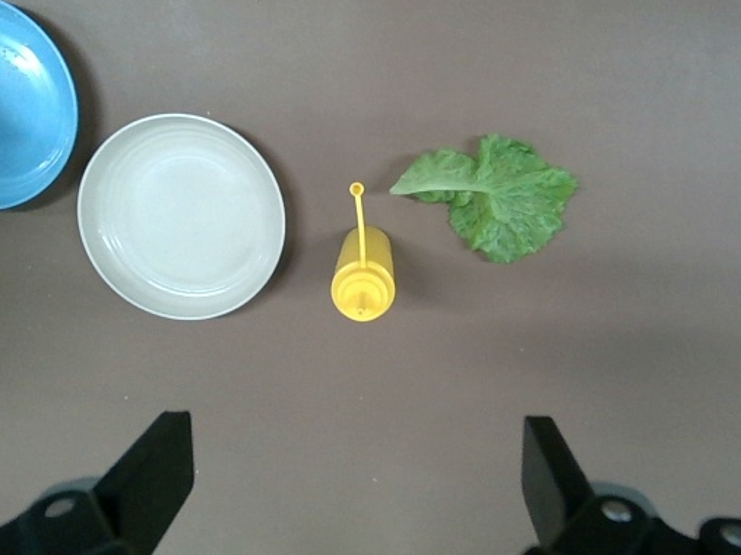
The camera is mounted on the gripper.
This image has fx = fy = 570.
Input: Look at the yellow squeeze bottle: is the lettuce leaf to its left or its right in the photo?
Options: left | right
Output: right
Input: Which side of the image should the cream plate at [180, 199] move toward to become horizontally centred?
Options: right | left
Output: right
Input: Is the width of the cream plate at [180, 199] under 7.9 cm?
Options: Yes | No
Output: No
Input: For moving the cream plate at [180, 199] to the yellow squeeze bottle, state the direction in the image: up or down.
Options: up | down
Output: down
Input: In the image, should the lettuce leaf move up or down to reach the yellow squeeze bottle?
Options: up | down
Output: down
